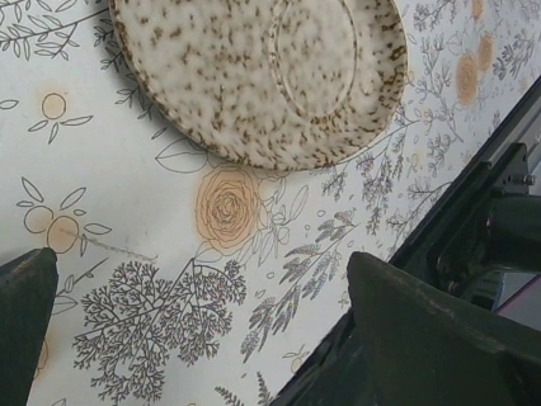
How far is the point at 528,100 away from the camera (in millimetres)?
518

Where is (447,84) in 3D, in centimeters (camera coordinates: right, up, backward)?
(12.5, 8.4, -37.1)

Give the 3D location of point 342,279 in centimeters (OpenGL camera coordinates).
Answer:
(4.0, -4.4, -29.3)

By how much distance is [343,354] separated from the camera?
30.7 cm

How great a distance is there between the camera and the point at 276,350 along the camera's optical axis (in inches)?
9.97

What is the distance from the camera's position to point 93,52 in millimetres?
160

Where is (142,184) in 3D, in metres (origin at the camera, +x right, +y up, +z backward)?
(-0.047, 0.007, -0.181)

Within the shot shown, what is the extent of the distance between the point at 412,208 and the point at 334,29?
148mm

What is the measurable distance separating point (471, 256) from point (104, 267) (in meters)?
0.338

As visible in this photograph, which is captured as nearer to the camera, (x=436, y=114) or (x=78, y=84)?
(x=78, y=84)

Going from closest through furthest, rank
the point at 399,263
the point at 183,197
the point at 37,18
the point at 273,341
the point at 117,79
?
the point at 37,18 < the point at 117,79 < the point at 183,197 < the point at 273,341 < the point at 399,263

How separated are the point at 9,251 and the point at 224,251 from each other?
9.4cm

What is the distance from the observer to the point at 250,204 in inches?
8.94

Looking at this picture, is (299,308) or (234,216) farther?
(299,308)

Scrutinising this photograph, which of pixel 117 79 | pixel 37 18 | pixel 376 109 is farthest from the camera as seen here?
pixel 376 109

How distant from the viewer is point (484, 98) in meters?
0.427

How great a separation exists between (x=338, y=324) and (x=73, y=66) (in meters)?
0.211

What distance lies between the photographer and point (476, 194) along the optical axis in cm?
42.7

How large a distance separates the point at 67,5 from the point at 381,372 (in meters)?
0.141

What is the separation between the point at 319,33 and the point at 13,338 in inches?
7.57

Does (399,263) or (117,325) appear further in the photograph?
(399,263)

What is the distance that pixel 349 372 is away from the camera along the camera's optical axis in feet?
1.034

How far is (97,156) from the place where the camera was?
0.541ft
